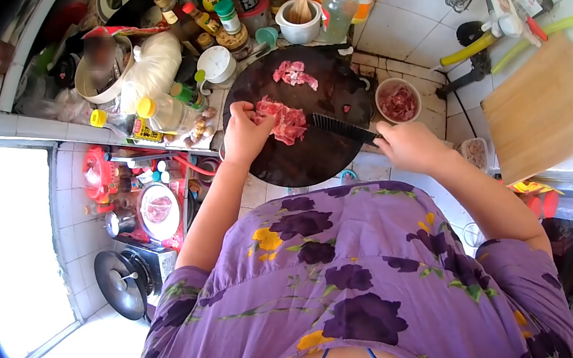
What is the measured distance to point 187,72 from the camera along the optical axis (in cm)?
43.3

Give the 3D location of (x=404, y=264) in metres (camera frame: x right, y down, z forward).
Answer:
(0.106, 0.078, 0.177)

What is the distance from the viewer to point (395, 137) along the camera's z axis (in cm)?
32.2

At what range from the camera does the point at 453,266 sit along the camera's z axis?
0.161 metres

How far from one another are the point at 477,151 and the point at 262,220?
0.593 m

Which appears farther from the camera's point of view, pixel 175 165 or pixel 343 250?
pixel 175 165

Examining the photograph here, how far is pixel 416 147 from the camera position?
11.60 inches

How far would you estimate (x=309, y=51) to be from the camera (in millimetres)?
508

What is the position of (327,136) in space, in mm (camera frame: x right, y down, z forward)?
(83, -87, 461)

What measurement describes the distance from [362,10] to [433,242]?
507 mm

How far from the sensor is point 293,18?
1.462 feet

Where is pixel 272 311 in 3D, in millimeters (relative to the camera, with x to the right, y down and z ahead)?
(-15, 115, 175)

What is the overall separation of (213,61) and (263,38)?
153 mm

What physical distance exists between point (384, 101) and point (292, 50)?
1.278 feet

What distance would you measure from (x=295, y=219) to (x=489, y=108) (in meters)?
0.541

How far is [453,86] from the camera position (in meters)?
0.622

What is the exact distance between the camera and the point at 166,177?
30.33 inches

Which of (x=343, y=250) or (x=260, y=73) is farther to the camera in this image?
(x=260, y=73)

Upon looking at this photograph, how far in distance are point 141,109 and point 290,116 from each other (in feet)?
1.032

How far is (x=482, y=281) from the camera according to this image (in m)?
0.136

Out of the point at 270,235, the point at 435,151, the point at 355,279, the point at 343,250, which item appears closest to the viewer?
the point at 355,279

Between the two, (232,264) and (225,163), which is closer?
(232,264)

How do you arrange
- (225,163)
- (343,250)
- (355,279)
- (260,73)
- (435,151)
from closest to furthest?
(355,279)
(343,250)
(435,151)
(225,163)
(260,73)
